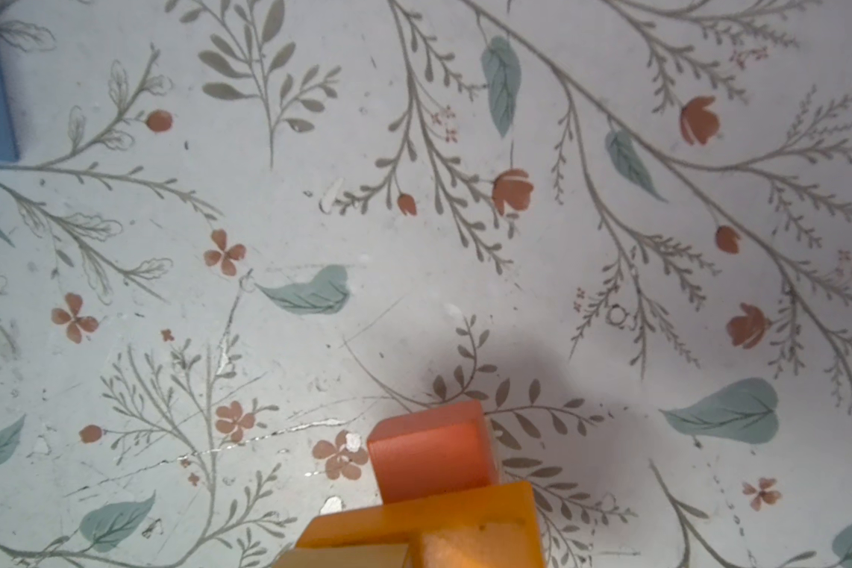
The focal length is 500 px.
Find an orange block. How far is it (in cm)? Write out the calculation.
Location: (429, 450)
Edge pixels: (372, 464), (492, 440)
Size in pixels = √((492 − 372)² + (464 − 440)²) = 122 px
True size ≈ 3.2 cm
Distance = focal length × true size ÷ size in pixels = 500 × 3.2 ÷ 122 = 13.1 cm
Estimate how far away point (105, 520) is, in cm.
17.2
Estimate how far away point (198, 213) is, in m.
0.150
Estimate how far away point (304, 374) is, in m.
0.158
